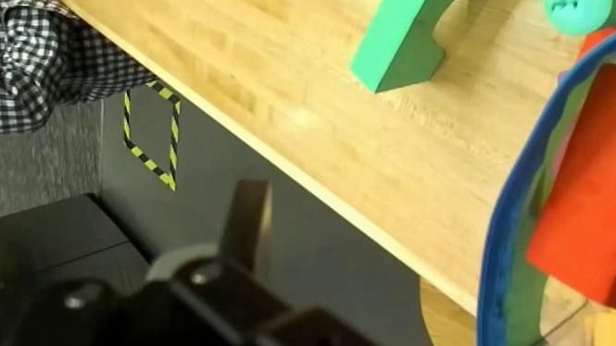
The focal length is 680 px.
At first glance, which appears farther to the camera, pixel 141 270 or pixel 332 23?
pixel 141 270

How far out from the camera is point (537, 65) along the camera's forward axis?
53.3cm

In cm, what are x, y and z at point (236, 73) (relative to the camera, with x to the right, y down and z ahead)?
(-8.8, -12.4, 84.0)

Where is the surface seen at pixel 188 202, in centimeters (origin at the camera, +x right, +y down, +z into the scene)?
(-48.3, 11.6, 279.3)

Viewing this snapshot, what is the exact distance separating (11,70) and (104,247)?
2.112 meters

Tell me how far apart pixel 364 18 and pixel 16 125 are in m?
0.685

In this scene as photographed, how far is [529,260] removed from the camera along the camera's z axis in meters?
0.229

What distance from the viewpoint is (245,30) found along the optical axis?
2.657 feet

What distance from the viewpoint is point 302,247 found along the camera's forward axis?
2447 millimetres

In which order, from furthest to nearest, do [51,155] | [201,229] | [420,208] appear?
[51,155] → [201,229] → [420,208]

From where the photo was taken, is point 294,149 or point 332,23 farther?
point 294,149

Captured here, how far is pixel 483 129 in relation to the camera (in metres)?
0.587

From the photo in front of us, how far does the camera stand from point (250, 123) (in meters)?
0.836

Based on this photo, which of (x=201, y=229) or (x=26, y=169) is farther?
(x=26, y=169)

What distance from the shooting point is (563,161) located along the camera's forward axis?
0.733 feet

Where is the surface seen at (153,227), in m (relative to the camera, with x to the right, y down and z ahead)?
(-0.685, 0.238, 3.068)

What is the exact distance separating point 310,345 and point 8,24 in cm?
119.5

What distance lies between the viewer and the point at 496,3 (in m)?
0.546

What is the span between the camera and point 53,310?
104 millimetres

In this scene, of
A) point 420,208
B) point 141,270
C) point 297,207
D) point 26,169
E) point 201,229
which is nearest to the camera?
point 420,208

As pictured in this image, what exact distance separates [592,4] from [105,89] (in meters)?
1.097

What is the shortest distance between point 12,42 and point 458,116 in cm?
82.5

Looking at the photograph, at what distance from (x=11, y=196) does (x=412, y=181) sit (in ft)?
14.214
